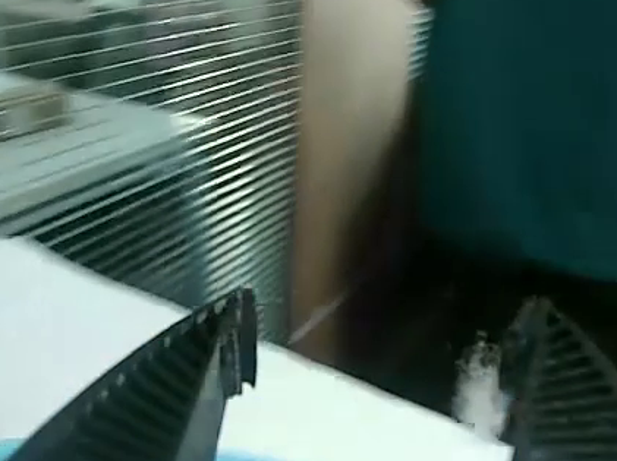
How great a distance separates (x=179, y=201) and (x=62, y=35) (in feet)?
0.999

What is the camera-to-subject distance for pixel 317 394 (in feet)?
1.609

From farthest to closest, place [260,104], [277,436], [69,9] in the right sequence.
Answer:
1. [260,104]
2. [69,9]
3. [277,436]

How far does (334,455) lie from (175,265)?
0.646 metres

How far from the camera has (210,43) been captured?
1.013 metres

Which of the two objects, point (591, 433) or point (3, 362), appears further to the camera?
point (3, 362)

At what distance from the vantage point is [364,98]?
1.390 meters

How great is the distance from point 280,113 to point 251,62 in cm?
11.9

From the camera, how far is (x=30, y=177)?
824 millimetres

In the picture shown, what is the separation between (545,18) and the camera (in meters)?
0.632

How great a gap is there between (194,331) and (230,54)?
38.93 inches

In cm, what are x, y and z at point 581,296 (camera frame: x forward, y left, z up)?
(73.7, -30.1, -7.3)

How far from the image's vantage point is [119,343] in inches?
21.26

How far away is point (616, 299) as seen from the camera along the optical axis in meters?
0.720

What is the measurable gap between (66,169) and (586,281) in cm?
64.5

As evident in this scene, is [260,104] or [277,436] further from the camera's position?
[260,104]

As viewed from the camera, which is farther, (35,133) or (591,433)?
(35,133)

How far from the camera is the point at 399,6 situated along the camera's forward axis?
1.428 meters

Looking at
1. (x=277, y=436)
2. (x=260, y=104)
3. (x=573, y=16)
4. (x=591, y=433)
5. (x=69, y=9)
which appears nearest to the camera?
(x=591, y=433)

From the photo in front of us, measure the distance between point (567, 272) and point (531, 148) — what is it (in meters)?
0.146

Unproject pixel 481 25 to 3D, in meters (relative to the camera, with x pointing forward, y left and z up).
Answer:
(0.676, -0.178, 0.211)

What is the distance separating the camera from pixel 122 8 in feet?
2.869

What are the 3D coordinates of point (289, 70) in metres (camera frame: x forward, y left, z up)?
(1.172, 0.034, 0.286)
